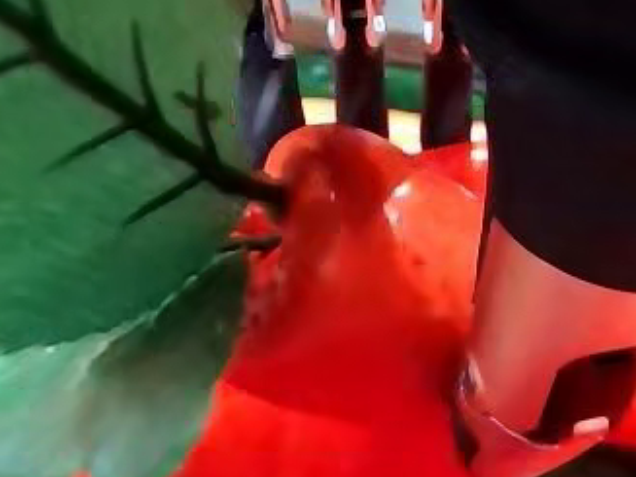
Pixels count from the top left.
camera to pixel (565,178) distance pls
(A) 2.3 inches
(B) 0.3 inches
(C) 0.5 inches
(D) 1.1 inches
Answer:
A
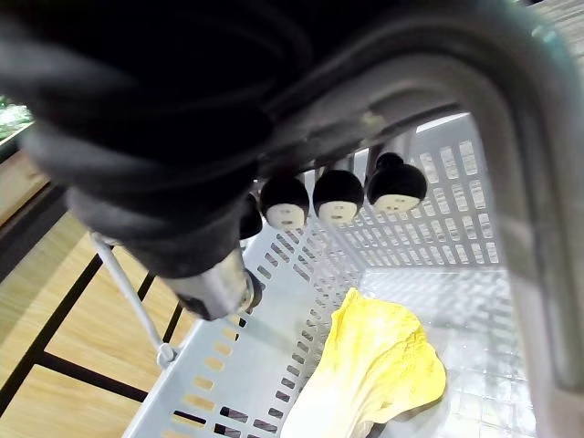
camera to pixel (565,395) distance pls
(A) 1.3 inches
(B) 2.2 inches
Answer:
B
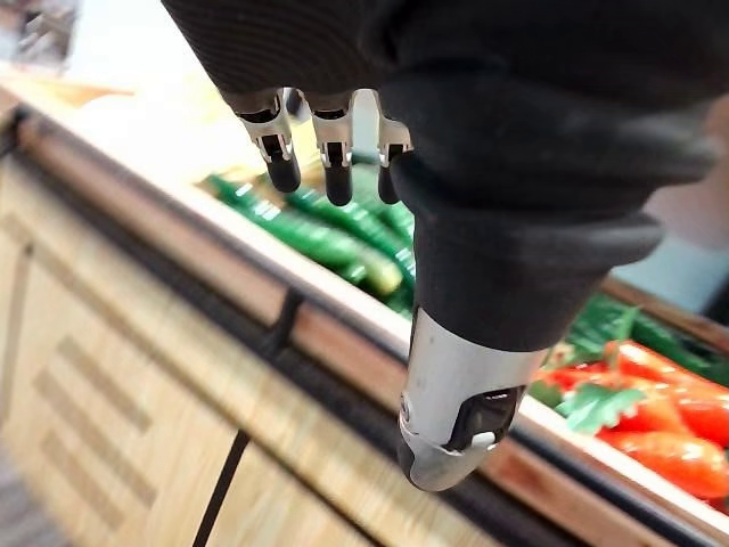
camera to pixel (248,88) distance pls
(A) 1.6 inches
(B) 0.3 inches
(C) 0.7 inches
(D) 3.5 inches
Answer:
D
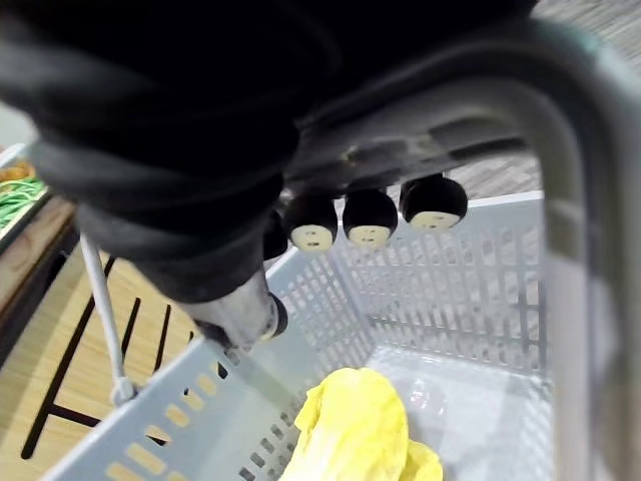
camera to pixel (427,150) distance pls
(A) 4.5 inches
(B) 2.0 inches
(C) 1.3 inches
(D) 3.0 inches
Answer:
D
